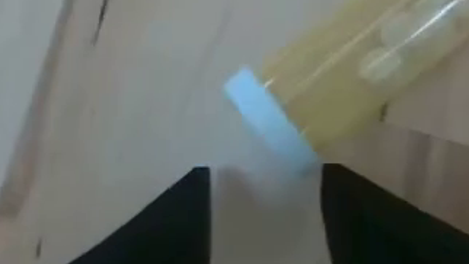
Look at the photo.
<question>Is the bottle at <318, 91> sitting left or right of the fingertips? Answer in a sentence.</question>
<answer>To grasp the bottle at <318, 91>, the jaws have to slide right.</answer>
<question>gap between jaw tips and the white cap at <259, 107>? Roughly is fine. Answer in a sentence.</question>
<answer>From the end effector fingertips to the white cap at <259, 107> it is 2 cm.</answer>
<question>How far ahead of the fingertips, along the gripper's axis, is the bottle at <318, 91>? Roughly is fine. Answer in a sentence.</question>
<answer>Depth-wise, along the approach, the bottle at <318, 91> lies in front of the fingers by 1 cm.</answer>
